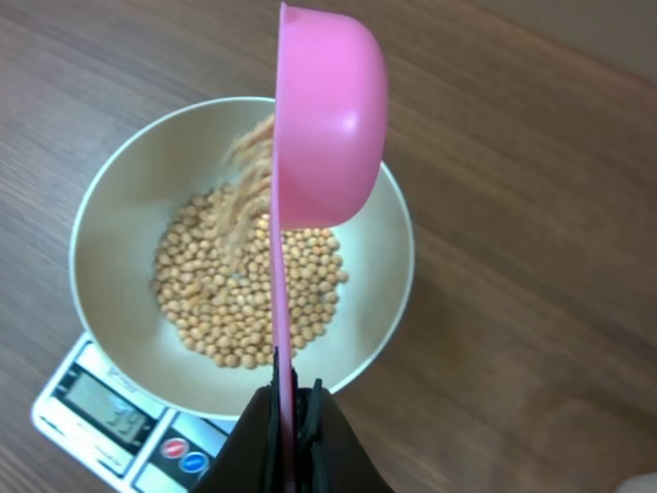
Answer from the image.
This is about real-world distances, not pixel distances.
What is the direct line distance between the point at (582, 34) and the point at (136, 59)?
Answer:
399 mm
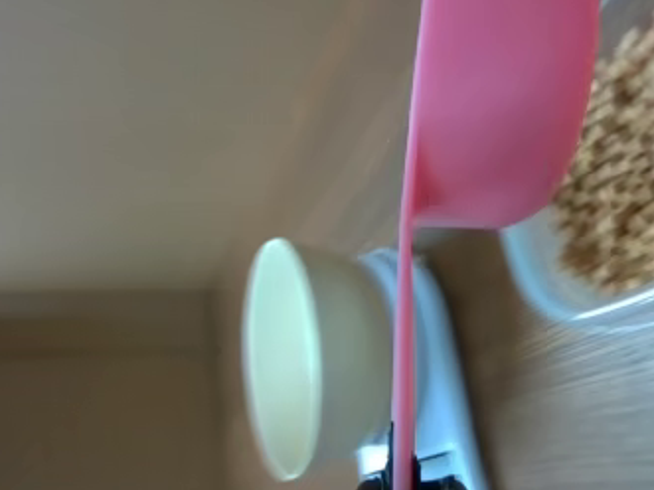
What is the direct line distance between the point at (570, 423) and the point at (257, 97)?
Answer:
534 mm
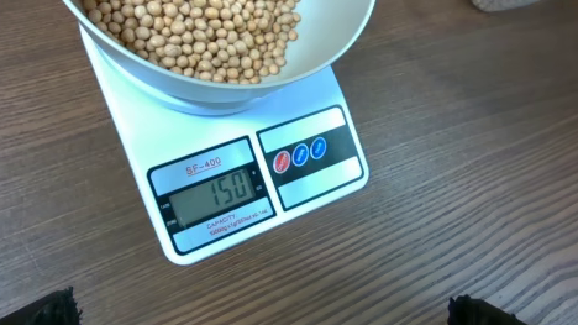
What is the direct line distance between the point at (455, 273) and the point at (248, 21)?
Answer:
244 mm
